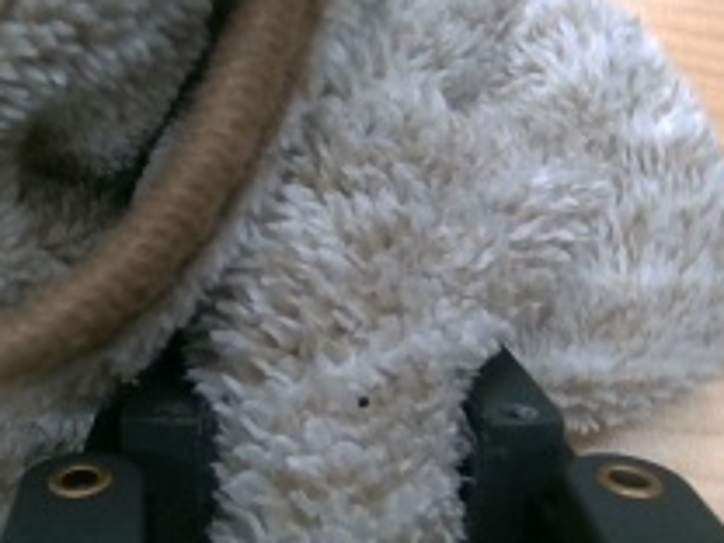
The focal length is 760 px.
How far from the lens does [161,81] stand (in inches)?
2.71

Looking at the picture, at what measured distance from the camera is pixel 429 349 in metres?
0.08

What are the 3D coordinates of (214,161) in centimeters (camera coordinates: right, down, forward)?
(-1.4, -1.0, 7.0)

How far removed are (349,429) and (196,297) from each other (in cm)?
2.1

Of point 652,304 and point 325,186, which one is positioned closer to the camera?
point 325,186

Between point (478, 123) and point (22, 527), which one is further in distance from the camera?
point (478, 123)

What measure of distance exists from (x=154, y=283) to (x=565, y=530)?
44mm

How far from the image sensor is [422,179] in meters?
0.09

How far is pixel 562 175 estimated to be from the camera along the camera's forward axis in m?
0.10

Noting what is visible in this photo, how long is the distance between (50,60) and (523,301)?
0.06m

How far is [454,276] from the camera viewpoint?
0.09m

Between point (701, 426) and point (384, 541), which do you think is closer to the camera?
point (384, 541)

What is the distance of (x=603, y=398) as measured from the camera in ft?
0.34

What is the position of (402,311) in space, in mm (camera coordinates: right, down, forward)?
(4, 4, 81)

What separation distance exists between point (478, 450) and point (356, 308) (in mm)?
19

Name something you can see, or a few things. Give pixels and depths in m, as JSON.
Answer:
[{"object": "fluffy grey slipper", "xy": [332, 252], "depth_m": 0.080}]

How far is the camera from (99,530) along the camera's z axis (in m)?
0.06

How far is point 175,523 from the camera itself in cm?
7.3
